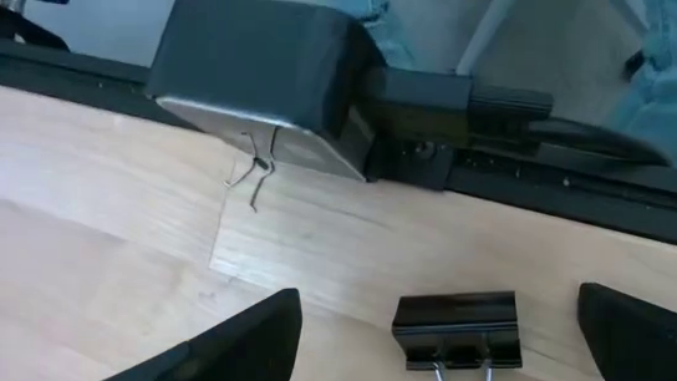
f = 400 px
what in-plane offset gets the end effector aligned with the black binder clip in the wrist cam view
Jog 0.004 m right and 0.003 m down.
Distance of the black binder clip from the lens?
0.102 m from the camera.
